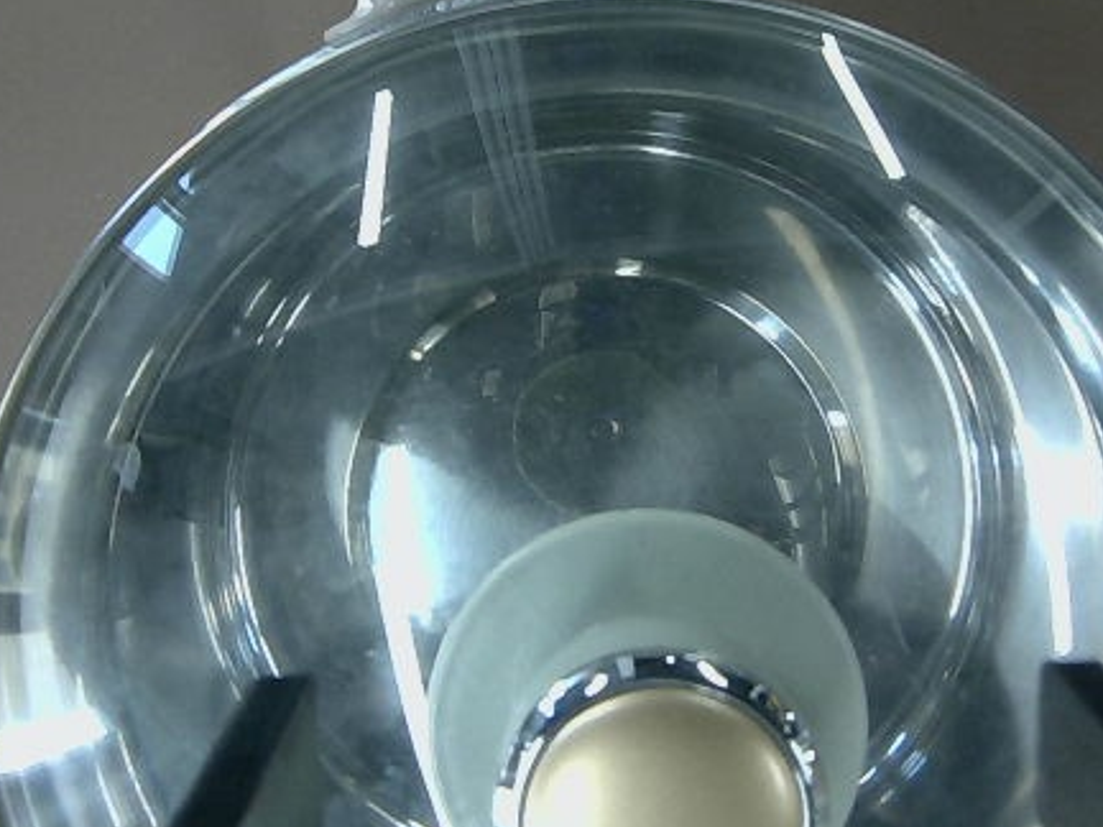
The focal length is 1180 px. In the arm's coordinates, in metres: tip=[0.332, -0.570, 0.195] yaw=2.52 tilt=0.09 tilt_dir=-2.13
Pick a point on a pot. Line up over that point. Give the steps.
Pot: pixel (629, 381)
Going straight down, the gripper lands at: (670, 690)
Offset right in the picture ≈ -0.001 m
Offset up in the picture ≈ 0.029 m
Picture right, in the arm's axes = (cos(yaw), sin(yaw)) = (cos(2.52), sin(2.52)) = (-0.813, 0.582)
Picture up, in the arm's axes = (-sin(yaw), cos(yaw)) = (-0.582, -0.813)
Move = offset right × picture right + offset up × picture up = -0.001 × (-0.813, 0.582) + 0.029 × (-0.582, -0.813) = (-0.016, -0.024) m
Goal = tip + move = (0.332, -0.570) + (-0.016, -0.024) = (0.316, -0.594) m
Length of the move = √((-0.016)² + (-0.024)²) = 0.029 m
Already lined up (within 0.02 m)? 0.029 ≥ 0.02, so no
